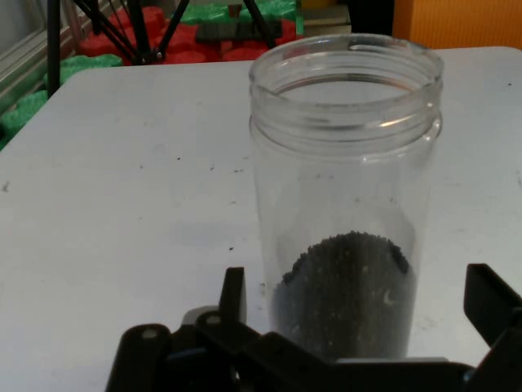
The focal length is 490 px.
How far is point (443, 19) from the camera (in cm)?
71.6
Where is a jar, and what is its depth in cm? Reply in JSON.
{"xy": [345, 118], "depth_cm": 13.9}
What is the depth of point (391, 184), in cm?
15.2
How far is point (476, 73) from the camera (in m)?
0.594
